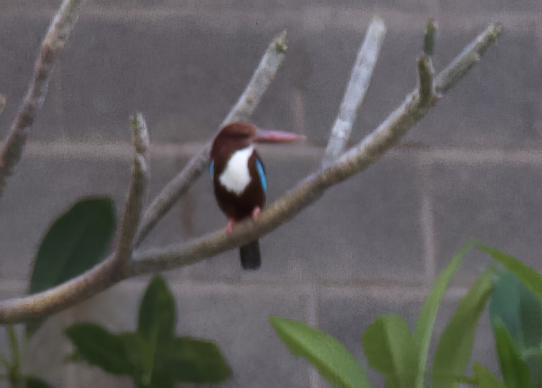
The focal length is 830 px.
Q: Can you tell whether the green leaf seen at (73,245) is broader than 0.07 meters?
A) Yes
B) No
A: A
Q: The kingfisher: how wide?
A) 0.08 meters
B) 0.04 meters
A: A
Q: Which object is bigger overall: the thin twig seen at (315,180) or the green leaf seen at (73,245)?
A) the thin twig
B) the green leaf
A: A
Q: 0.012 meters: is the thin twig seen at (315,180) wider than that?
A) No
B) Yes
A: B
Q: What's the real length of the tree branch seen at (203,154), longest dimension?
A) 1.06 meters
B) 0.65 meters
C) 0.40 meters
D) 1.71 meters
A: C
